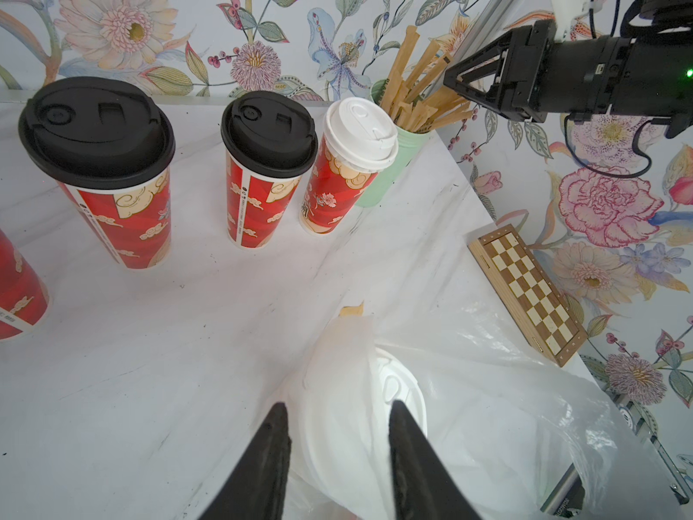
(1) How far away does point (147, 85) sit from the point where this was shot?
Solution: Around 44 cm.
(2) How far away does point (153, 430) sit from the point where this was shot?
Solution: Around 28 cm.
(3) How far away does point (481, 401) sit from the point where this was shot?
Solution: Around 44 cm.
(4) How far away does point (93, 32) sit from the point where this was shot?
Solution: Around 37 cm.
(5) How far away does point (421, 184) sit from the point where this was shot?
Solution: Around 59 cm.
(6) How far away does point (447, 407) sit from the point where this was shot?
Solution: Around 41 cm.
